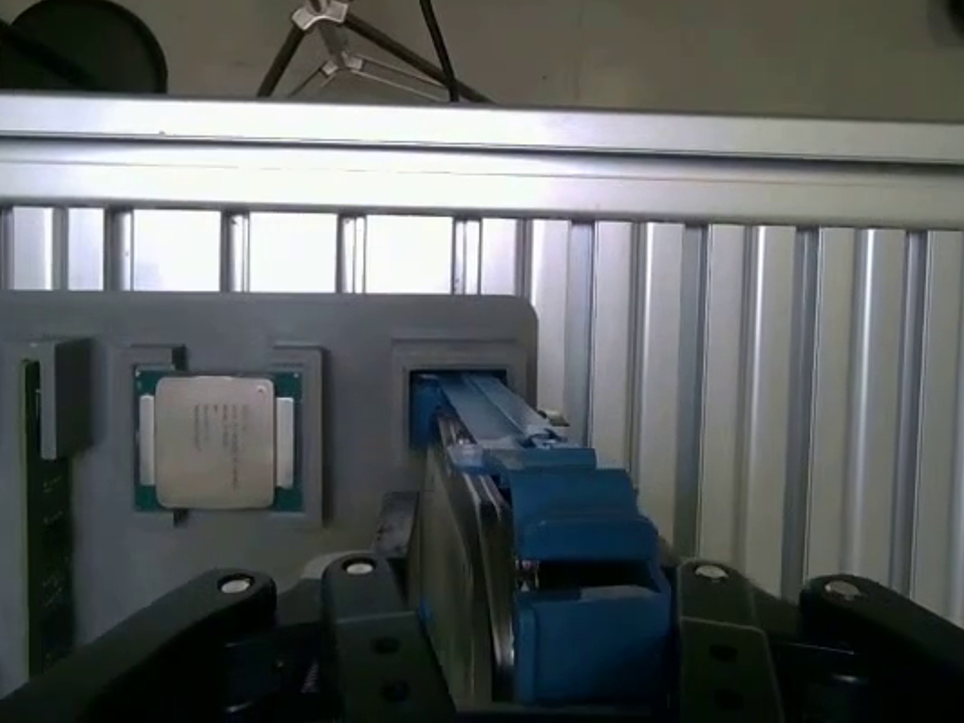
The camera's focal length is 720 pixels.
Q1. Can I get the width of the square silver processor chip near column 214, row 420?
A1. 3.8 centimetres

